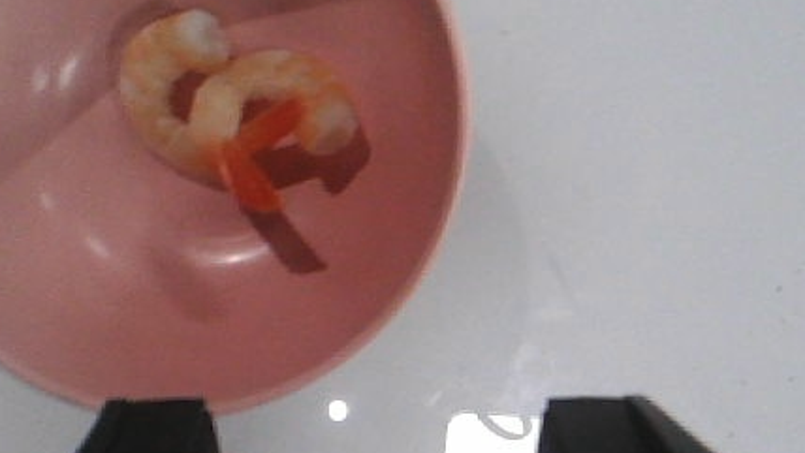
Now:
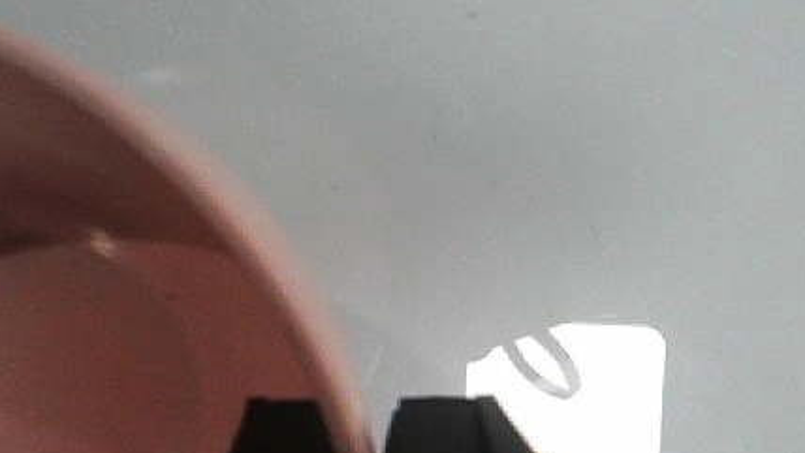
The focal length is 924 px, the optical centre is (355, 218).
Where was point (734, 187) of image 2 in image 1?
[693, 166]
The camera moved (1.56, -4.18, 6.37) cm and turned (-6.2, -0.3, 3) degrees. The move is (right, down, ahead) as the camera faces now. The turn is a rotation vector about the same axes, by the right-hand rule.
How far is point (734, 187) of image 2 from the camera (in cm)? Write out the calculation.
Match in image 1: (693, 166)
Lens distortion: small
Without the rotation = (693, 166) rotated by (6.2, 0.3, -3) degrees = (697, 46)
Shift in y = 46 - 187 = -141 px
Pixels from centre = 46 - 218 = -172 px
Depth = (focal length × move down - pixels from centre × move ahead) / shift = (924 × (-4.18) - (-172) × 6.37) / (-141) = (-3862.32 - (-1095.64)) / (-141) = -2766.68 / (-141) = 19.6 cm
